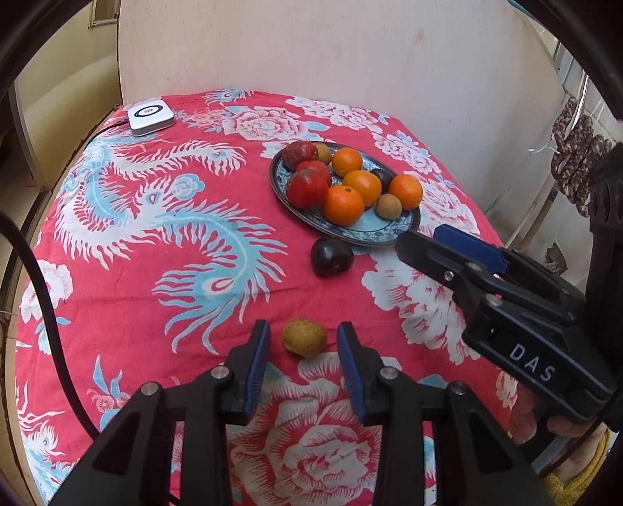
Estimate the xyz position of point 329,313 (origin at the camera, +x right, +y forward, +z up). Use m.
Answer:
(0.018, 0.151, -0.030)

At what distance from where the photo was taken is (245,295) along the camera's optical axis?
5.63 inches

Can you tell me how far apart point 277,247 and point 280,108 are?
0.872 feet

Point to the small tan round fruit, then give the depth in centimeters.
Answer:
[304,337], 11.9 centimeters

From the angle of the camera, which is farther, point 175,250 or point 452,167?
point 452,167

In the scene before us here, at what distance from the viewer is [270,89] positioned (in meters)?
0.330

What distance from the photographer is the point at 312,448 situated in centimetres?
10.2

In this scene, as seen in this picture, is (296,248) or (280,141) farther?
(280,141)

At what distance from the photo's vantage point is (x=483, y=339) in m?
0.061

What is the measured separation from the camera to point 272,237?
0.563ft

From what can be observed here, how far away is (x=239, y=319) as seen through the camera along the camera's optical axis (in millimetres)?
135

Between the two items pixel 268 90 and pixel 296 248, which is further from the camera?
pixel 268 90

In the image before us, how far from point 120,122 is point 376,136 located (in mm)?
386

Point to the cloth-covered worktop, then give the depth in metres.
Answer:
(156, 273), 0.136 metres

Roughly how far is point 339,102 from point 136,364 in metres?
0.493

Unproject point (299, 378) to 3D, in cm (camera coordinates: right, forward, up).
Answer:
(-0.1, 12.3, -6.2)

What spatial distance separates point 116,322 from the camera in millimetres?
112

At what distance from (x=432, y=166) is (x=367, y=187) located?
240 millimetres

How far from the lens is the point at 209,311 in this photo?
0.435ft
